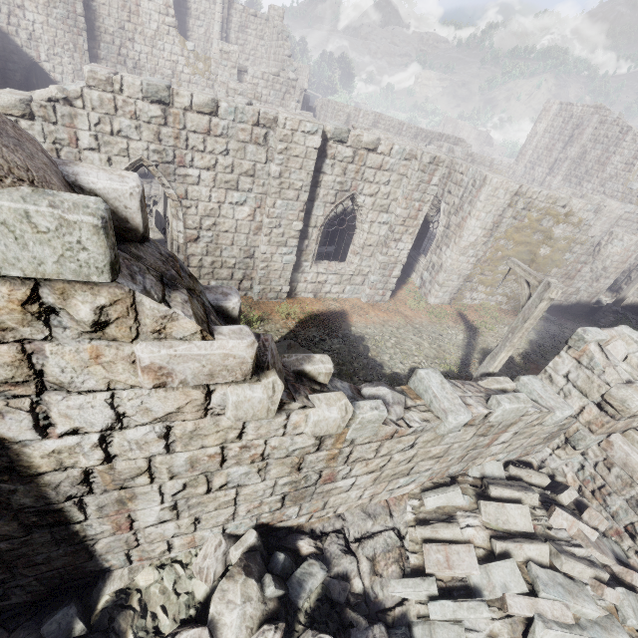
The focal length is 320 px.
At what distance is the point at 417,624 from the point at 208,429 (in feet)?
12.7

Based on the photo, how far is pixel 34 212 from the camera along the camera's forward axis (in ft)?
4.32

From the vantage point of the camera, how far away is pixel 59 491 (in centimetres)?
247

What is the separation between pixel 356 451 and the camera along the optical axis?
3.78 metres

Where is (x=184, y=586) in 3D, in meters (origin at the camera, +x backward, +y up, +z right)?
(-3.59, -3.01, -1.51)

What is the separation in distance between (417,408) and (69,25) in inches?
1180

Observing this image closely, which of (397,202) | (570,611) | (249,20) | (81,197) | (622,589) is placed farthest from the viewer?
(249,20)

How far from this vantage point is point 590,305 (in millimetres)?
19125

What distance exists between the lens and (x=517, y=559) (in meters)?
4.36

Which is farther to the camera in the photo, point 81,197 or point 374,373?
point 374,373

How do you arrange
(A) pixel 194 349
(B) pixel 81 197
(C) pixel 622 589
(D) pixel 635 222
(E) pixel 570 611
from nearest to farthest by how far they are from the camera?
(B) pixel 81 197 < (A) pixel 194 349 < (E) pixel 570 611 < (C) pixel 622 589 < (D) pixel 635 222

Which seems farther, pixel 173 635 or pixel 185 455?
pixel 173 635

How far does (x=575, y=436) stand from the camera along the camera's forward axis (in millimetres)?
5809

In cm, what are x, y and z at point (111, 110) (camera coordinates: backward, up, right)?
(-807, 528, -526)

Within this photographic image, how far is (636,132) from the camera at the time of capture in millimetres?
24938

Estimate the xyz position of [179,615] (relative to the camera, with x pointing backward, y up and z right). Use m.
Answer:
(-3.38, -3.14, -1.47)

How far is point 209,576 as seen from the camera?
364cm

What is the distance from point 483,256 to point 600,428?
11.3m

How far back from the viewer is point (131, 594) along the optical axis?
346 cm

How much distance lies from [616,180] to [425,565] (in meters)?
34.7

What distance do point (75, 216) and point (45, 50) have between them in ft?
98.9

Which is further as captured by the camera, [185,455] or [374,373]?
[374,373]

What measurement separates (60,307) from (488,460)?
646 cm
